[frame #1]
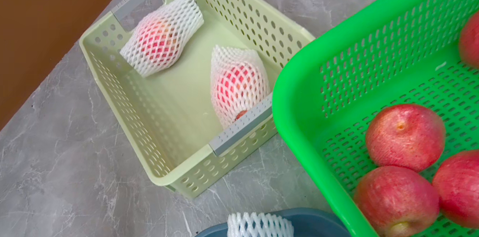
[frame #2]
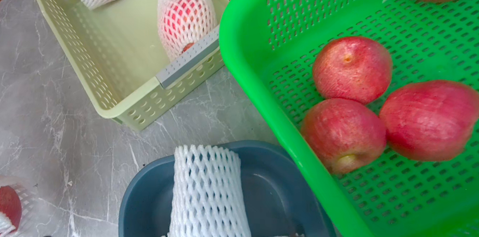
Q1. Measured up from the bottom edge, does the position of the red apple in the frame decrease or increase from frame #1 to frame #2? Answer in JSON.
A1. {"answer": "increase"}

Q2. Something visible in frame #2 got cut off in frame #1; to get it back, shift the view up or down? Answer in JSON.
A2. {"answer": "down"}

